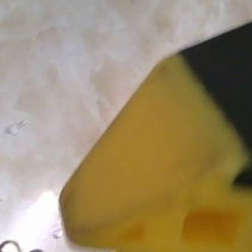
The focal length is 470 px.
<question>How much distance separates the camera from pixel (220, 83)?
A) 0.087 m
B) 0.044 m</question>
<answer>A) 0.087 m</answer>
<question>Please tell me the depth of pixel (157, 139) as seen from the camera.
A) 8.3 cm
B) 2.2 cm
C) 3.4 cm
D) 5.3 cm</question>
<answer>A) 8.3 cm</answer>
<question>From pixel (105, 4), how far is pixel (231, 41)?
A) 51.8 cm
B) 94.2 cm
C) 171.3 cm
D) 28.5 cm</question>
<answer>D) 28.5 cm</answer>
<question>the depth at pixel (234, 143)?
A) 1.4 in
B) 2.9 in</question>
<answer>B) 2.9 in</answer>
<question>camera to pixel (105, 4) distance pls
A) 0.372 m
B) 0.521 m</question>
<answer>A) 0.372 m</answer>
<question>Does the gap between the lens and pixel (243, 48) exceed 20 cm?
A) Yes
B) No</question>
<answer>B) No</answer>
